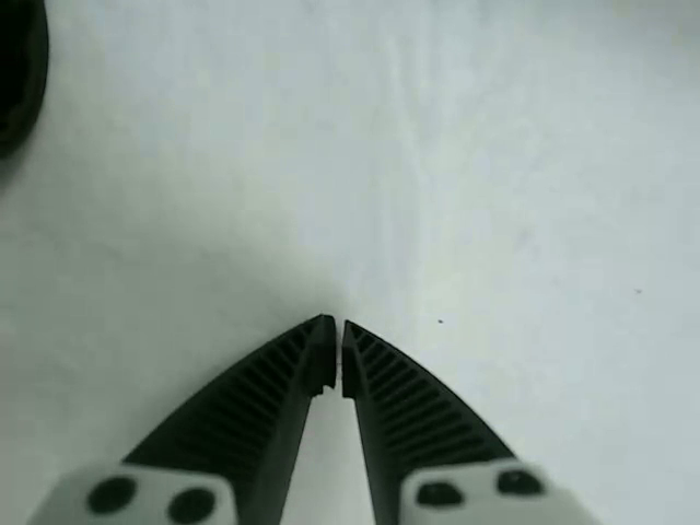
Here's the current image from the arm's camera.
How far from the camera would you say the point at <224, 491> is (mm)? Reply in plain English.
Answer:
From where the picture was taken, the point at <224, 491> is about 76 mm away.
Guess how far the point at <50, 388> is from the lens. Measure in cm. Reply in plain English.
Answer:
The camera is separated from the point at <50, 388> by 13.3 cm.
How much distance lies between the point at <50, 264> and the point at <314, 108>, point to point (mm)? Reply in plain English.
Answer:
Straight-line distance, the point at <50, 264> to the point at <314, 108>: 80 mm.
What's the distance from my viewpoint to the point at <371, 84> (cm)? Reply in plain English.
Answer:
From the viewpoint of this photo, the point at <371, 84> is 13.6 cm away.
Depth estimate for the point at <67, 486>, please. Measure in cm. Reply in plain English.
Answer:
The depth of the point at <67, 486> is 7.8 cm.
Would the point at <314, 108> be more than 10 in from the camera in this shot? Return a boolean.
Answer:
false
